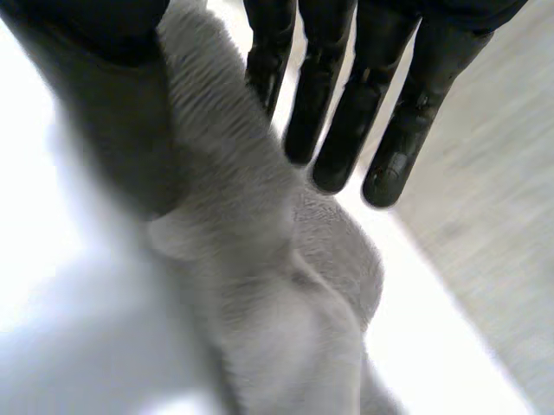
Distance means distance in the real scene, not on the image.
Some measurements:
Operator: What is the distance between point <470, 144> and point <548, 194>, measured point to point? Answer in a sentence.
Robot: The distance is about 0.130 m.
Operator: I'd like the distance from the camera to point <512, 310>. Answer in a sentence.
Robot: It's roughly 0.519 m from the lens.
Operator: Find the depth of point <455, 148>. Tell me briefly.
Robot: Approximately 0.569 m.
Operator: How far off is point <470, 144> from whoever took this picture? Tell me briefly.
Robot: Maybe 0.555 m.
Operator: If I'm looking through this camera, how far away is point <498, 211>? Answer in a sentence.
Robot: The depth is 0.532 m.
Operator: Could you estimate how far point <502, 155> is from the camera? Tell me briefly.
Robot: Approximately 0.529 m.
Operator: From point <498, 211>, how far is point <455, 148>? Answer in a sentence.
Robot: It comes to 0.121 m.
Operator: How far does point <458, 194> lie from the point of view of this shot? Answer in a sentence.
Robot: I'd estimate 0.566 m.
